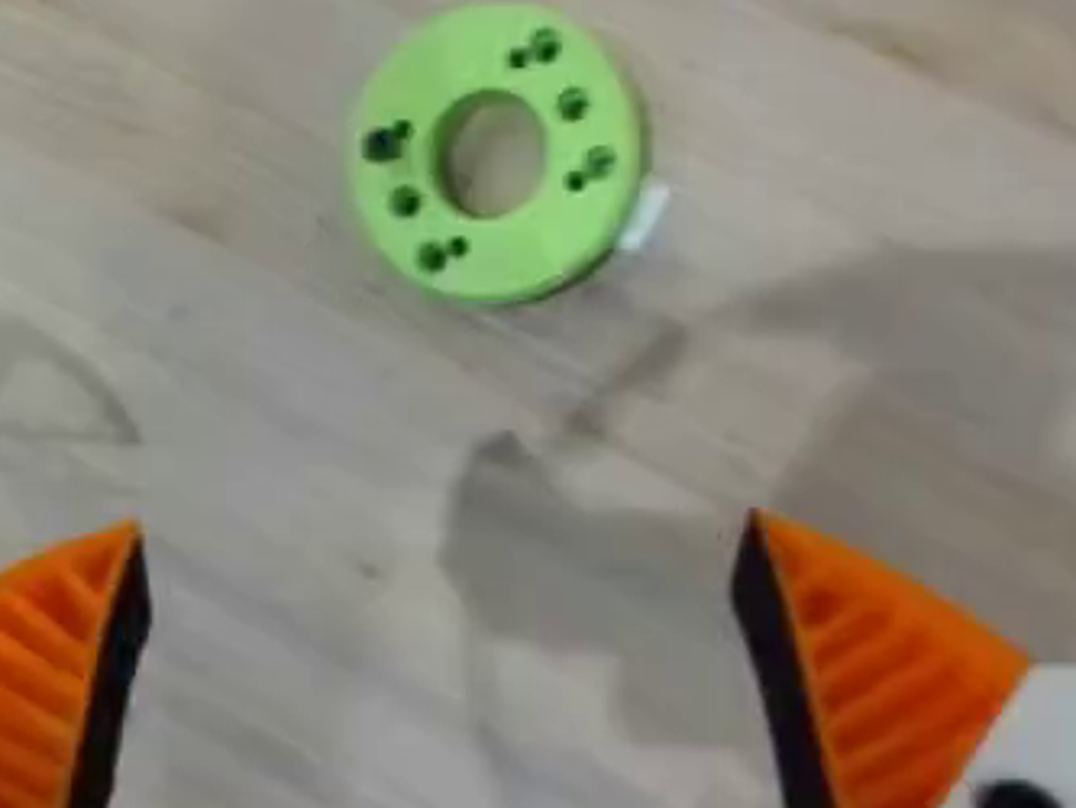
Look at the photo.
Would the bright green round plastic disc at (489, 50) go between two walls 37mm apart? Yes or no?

No.

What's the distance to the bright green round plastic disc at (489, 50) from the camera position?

353mm.

